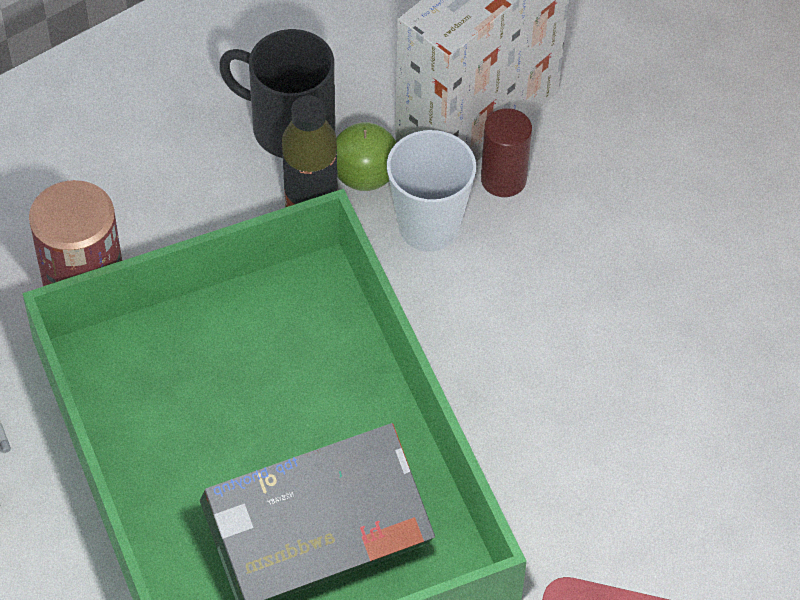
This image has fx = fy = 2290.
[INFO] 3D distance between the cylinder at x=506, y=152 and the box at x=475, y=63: 0.3 feet.
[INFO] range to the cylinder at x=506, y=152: 6.8 feet.
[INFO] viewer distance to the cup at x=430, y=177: 6.9 feet.
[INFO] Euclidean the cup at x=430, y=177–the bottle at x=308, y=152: 0.4 feet.
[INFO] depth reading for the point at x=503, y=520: 6.2 feet.
